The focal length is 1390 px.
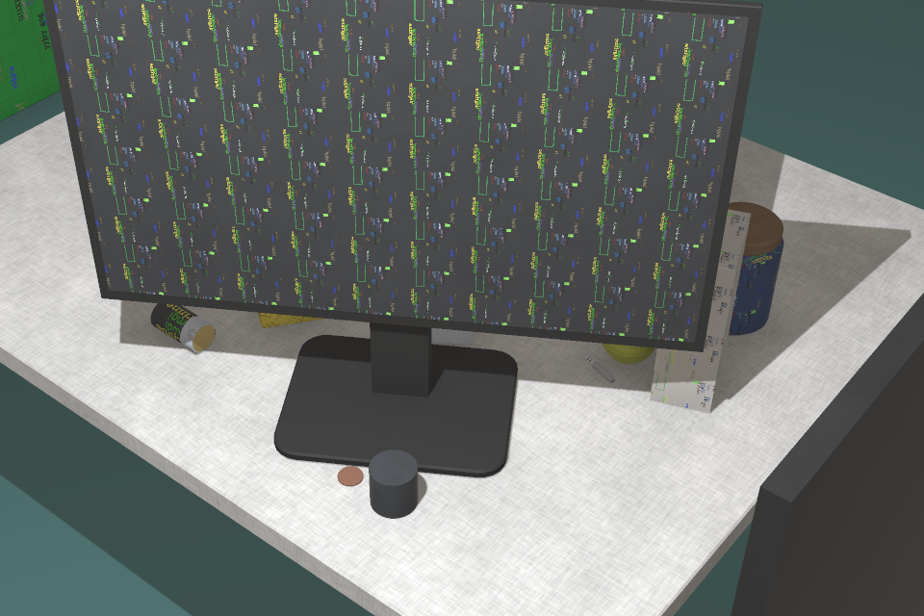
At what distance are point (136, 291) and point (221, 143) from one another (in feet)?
0.65

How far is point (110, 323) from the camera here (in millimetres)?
1439

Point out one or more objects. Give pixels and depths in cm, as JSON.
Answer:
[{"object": "cylinder", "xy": [393, 483], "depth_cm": 121.7}, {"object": "plug", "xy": [601, 370], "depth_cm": 138.7}]

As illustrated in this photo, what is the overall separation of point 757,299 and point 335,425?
1.459 ft

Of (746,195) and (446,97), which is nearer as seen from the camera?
(446,97)

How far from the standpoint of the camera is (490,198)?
1.18 metres

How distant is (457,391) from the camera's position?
1356 millimetres

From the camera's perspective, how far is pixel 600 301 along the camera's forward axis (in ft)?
4.05

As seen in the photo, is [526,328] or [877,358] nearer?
[877,358]

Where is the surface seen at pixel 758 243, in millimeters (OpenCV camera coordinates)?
(291, -63, 1363)

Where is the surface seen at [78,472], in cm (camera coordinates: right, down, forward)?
(-58.6, 25.1, 212.6)

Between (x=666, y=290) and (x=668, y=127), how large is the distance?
0.549 ft

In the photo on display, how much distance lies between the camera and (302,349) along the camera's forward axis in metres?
1.40

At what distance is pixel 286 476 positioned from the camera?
1.28 meters

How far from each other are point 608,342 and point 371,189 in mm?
261

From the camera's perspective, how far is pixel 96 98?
1157 mm

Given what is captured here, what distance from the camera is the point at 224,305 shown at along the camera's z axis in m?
1.29

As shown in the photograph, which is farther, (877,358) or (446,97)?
(446,97)
